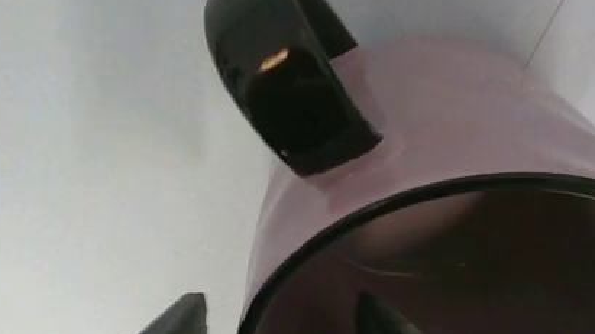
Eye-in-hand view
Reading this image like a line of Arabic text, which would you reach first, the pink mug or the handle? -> the pink mug
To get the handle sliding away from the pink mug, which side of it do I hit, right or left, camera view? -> right
